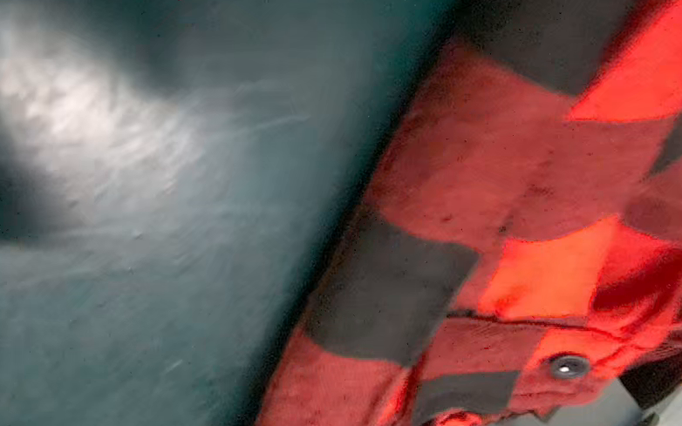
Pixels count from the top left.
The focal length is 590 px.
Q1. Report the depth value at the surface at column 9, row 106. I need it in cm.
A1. 7.7 cm.

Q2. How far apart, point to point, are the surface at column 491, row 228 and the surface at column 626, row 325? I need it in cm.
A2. 8.1 cm.

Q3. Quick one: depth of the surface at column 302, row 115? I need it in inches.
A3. 4.4 in.

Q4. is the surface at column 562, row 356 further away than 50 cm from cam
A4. No.

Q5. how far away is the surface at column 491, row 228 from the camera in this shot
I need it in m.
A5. 0.145 m.

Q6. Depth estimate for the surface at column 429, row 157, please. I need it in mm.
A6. 129 mm.

